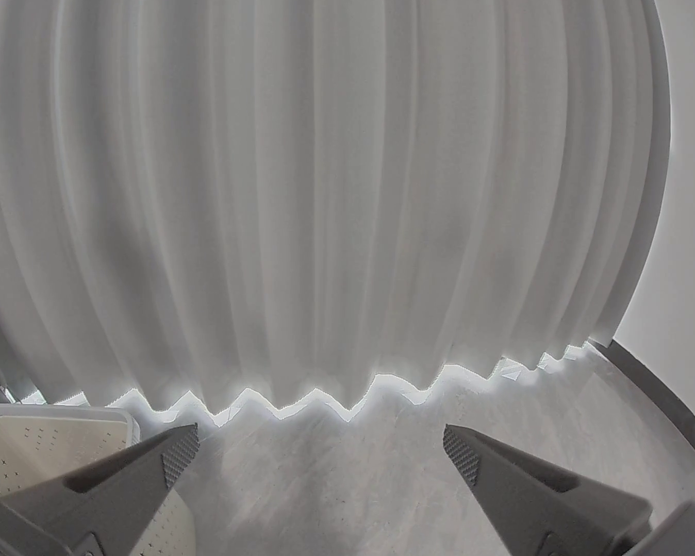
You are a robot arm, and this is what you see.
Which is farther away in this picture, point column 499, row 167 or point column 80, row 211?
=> point column 499, row 167
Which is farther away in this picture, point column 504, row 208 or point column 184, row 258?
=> point column 504, row 208
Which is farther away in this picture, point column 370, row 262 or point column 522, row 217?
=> point column 522, row 217
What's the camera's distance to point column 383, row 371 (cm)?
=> 82
